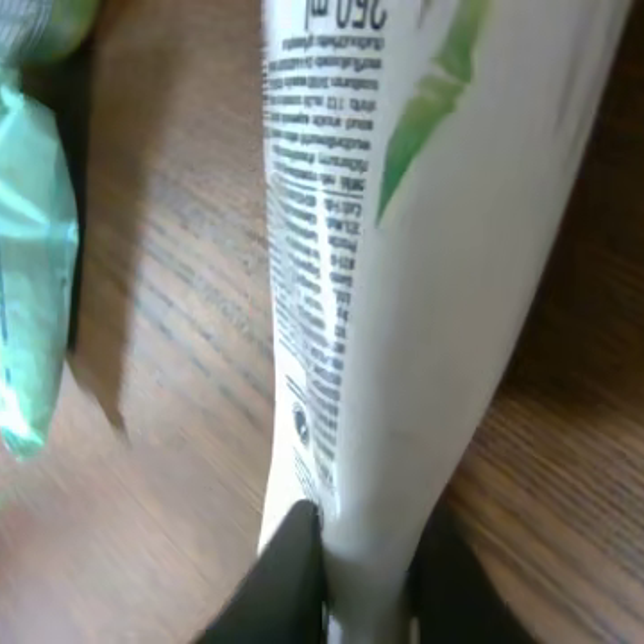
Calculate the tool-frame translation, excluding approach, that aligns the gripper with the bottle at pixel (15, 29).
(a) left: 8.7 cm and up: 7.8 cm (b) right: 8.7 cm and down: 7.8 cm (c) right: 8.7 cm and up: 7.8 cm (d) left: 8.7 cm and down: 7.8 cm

a

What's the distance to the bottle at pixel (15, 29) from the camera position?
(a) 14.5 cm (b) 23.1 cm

a

